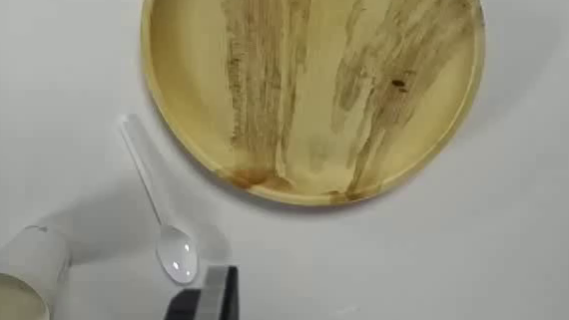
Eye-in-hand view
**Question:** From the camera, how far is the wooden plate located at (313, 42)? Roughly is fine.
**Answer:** approx. 0.54 meters

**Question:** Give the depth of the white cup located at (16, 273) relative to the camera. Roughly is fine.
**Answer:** approx. 0.56 meters

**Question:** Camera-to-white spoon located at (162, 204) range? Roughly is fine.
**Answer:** approx. 0.64 meters

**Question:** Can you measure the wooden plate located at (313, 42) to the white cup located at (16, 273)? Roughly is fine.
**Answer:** approx. 0.31 meters

